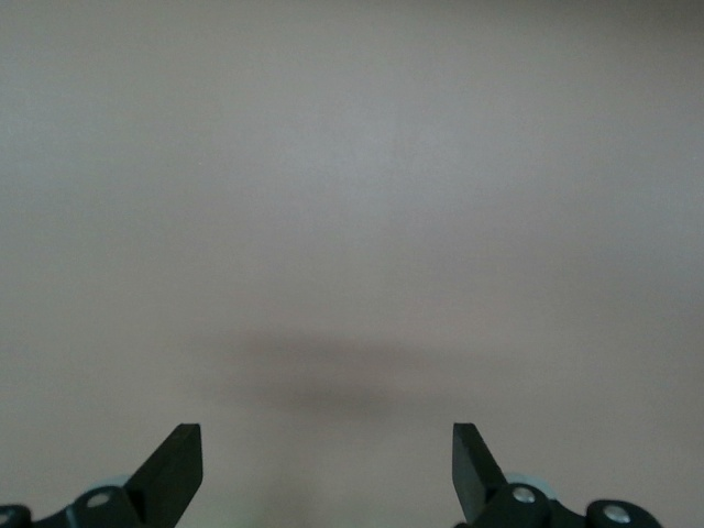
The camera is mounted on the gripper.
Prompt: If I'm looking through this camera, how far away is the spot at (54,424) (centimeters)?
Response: 65.4cm

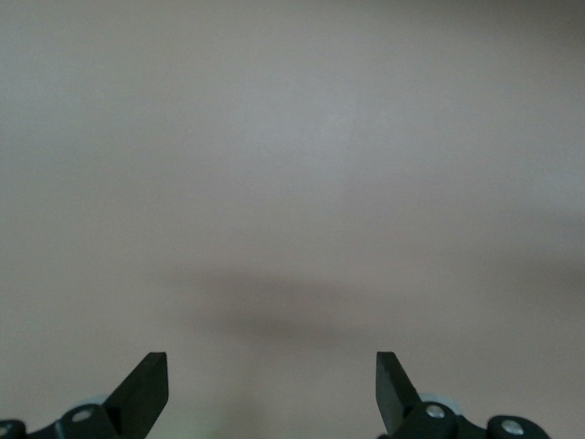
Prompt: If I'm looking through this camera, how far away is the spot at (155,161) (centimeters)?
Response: 60.9cm

